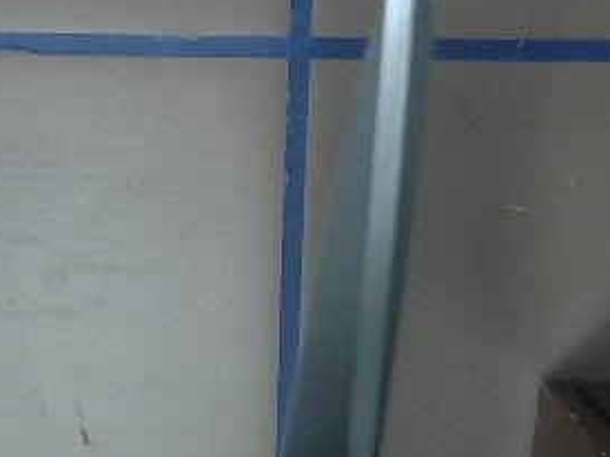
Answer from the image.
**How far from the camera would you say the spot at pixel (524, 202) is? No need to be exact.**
50 cm

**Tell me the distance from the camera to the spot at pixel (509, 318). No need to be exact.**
51 cm

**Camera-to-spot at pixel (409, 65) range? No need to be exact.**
13 cm

